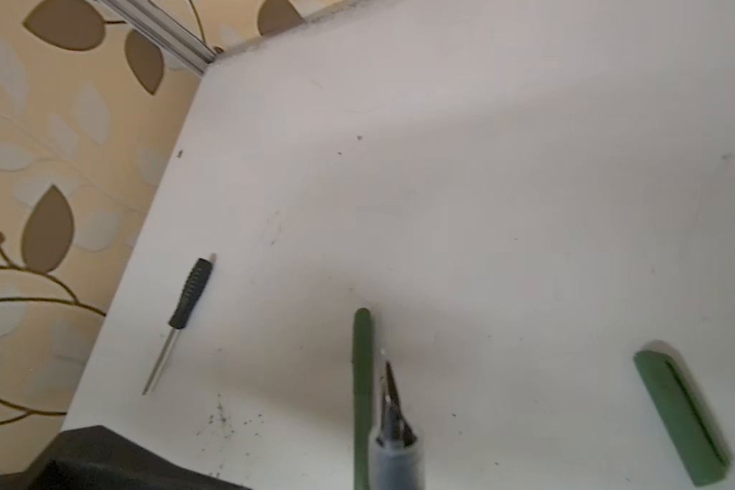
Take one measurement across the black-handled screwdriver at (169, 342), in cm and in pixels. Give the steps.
True size ≈ 14.5 cm
Opposite edges: (148, 391), (206, 259)
Apparent size = √((206 − 148)² + (391 − 259)²) = 144 px
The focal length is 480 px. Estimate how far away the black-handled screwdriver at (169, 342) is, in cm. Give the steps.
Distance = focal length × true size / apparent size = 480 × 14.5 / 144 = 48.3 cm
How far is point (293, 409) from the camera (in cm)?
37.7
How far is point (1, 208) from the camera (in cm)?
61.8
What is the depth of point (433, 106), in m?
0.404
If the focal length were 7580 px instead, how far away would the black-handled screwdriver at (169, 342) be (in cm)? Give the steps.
Distance = focal length × true size / apparent size = 7580 × 14.5 / 144 = 763.3 cm
